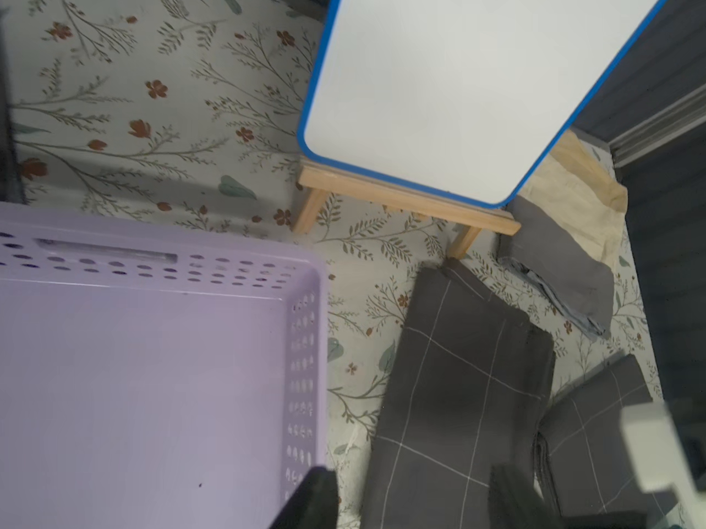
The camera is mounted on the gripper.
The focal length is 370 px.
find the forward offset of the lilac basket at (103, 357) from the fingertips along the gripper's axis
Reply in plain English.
The forward distance from the fingertips along the gripper's axis to the lilac basket at (103, 357) is 141 millimetres.
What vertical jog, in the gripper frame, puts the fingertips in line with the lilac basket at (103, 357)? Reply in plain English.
In the gripper frame, the vertical correction needed to align with the lilac basket at (103, 357) is 76 millimetres down.
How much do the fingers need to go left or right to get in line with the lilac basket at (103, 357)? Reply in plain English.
The off-center distance of the lilac basket at (103, 357) from the gripper centerline is 211 millimetres left.
